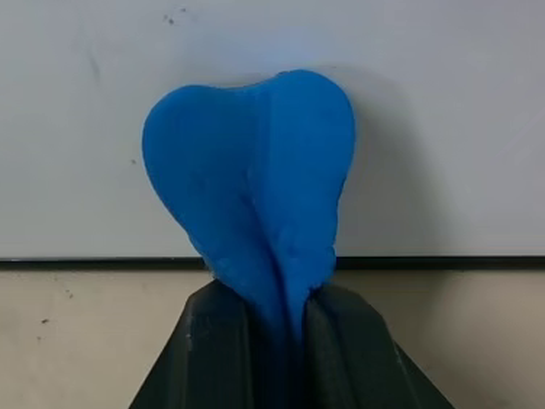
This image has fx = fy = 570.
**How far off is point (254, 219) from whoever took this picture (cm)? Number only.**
9.4

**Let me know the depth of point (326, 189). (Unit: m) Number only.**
0.095

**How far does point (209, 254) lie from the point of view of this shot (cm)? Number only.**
8.8

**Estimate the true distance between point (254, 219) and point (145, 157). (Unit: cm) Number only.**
2.0

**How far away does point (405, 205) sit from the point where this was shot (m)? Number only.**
0.114

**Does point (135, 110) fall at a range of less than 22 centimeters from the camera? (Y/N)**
Y

